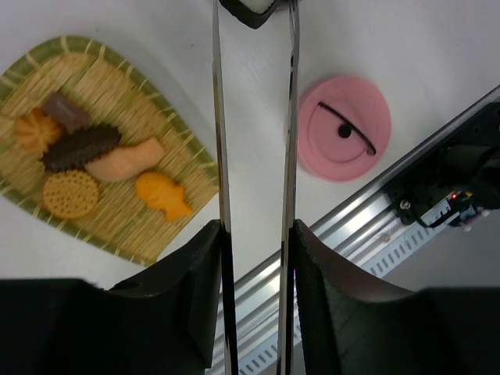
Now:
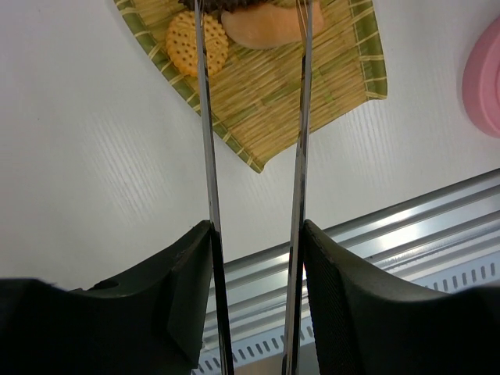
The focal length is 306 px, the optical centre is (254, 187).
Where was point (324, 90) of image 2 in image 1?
[183, 193]
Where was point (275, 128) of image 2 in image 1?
[155, 232]
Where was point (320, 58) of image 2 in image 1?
[171, 173]
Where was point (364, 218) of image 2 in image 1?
[258, 267]
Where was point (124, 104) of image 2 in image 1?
[30, 245]
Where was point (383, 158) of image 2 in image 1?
[255, 220]
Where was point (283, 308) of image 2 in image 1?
[221, 357]
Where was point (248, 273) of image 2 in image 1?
hidden
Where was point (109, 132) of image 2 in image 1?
[24, 270]
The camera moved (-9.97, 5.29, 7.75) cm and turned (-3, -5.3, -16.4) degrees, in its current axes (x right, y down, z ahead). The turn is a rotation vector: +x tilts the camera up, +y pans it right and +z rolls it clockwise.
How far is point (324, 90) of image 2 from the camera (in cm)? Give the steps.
Same point in image 1: (183, 193)
Lens distortion: small
With the camera's turn undone = (183, 193) rotated by (3, 5.3, 16.4) degrees = (215, 161)
Shift in x = 215 - 324 = -109 px
Pixels from centre = 215 - 254 = -39 px
Depth = (focal length × move right - pixels from centre × move ahead) / shift = (306 × (-9.97) - (-39) × 7.75) / (-109) = (-3050.82 - (-302.25)) / (-109) = -2748.57 / (-109) = 25.2 cm
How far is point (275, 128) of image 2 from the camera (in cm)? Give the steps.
Same point in image 1: (155, 232)
Lens distortion: small
With the camera's turn undone = (155, 232) rotated by (3, 5.3, 16.4) degrees = (179, 190)
Shift in x = 179 - 275 = -96 px
Pixels from centre = 179 - 254 = -75 px
Depth = (focal length × move right - pixels from centre × move ahead) / shift = (306 × (-9.97) - (-75) × 7.75) / (-96) = (-3050.82 - (-581.25)) / (-96) = -2469.57 / (-96) = 25.7 cm
